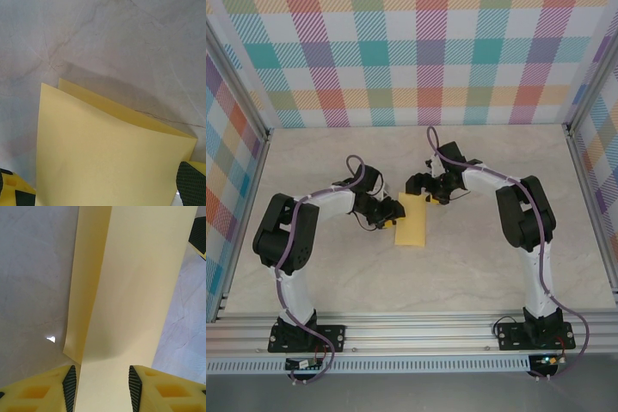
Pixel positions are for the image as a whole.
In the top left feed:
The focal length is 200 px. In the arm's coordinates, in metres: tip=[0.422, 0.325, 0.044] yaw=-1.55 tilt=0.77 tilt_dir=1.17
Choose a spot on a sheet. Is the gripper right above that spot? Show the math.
Sheet: at (103, 167)
Where the gripper would land: (119, 153)
Offset right in the picture ≈ -0.010 m
Offset up in the picture ≈ -0.012 m
Picture right, in the arm's axes = (cos(yaw), sin(yaw)) = (cos(-1.55), sin(-1.55)) = (0.021, -1.000)
Picture up, in the arm's axes = (-sin(yaw), cos(yaw)) = (1.000, 0.021)
Move = offset right × picture right + offset up × picture up = -0.010 × (0.021, -1.000) + (-0.012) × (1.000, 0.021) = (-0.012, 0.010) m
Goal = tip + move = (0.422, 0.325) + (-0.012, 0.010) = (0.410, 0.335) m
Distance to move = √((-0.012)² + 0.010²) = 0.016 m
Lined up (within 0.02 m)? 0.016 < 0.02, so yes
